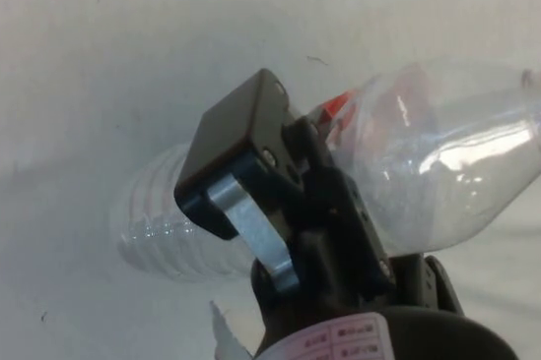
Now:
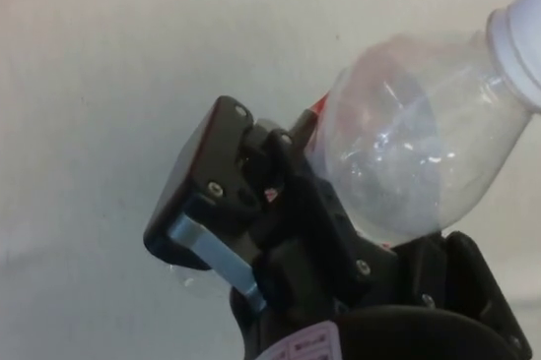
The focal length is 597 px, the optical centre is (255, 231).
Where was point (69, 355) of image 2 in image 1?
[81, 273]
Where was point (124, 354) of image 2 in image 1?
[138, 273]
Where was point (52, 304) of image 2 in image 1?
[63, 221]
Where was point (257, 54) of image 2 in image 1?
out of view
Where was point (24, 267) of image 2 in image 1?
[31, 181]
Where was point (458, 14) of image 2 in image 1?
out of view
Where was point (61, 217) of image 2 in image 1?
[69, 129]
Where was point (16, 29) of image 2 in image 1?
out of view
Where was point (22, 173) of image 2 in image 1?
[25, 78]
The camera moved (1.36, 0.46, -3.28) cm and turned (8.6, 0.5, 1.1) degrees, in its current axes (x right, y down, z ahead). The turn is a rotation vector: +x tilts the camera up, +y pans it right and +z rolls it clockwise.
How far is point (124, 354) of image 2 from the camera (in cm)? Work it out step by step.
In image 1: (138, 273)
Lens distortion: small
Without the rotation = (138, 273) rotated by (-8.6, -0.5, -1.1) degrees = (132, 367)
Parallax in y = 367 - 354 = 13 px
Pixels from centre = 367 - 231 = 136 px
Depth = (focal length * move down - pixels from centre * move ahead) / parallax = (597 * 0.46 - 136 * (-3.28)) / 13 = (274.62 - (-446.08)) / 13 = 720.7 / 13 = 55.4 cm
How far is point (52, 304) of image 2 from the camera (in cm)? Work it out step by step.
In image 1: (63, 221)
Lens distortion: small
Without the rotation = (63, 221) rotated by (-8.6, -0.5, -1.1) degrees = (56, 315)
Parallax in y = 315 - 304 = 11 px
Pixels from centre = 315 - 231 = 84 px
Depth = (focal length * move down - pixels from centre * move ahead) / parallax = (597 * 0.46 - 84 * (-3.28)) / 11 = (274.62 - (-275.52)) / 11 = 550.14 / 11 = 50.0 cm
